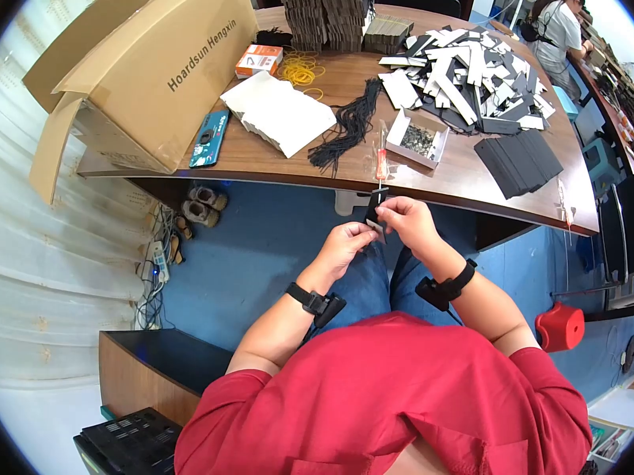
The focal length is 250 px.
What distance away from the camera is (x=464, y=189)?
38.9cm

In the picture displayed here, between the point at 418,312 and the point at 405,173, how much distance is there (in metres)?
0.32

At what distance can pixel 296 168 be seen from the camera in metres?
0.44

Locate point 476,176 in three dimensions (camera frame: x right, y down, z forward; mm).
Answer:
(312, -119, 396)

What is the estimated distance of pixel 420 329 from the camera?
0.28m

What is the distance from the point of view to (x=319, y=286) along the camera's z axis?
1.319 ft

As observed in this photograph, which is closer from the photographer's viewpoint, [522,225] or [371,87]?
[371,87]

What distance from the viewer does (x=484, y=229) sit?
3.502 ft

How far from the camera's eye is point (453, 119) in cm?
42.3

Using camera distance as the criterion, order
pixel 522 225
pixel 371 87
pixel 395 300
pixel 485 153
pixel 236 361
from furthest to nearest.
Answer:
pixel 522 225 → pixel 395 300 → pixel 371 87 → pixel 485 153 → pixel 236 361

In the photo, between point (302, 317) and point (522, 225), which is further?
point (522, 225)

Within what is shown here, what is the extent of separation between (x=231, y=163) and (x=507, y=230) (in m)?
1.30

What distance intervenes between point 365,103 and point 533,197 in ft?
1.39

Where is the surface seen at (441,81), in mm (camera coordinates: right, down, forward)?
(274, -343, 407)

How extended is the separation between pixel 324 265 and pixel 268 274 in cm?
82.4

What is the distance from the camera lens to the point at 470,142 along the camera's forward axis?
0.42 m

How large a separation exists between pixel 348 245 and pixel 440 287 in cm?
17.1

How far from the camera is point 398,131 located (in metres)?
0.42

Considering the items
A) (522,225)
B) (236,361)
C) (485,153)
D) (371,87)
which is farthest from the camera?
(522,225)

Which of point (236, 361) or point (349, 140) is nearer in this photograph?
point (236, 361)

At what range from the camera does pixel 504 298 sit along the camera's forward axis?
29.2cm

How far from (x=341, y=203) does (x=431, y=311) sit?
71.7 centimetres

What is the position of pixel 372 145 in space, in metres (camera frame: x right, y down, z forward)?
(0.105, -0.175, 0.436)
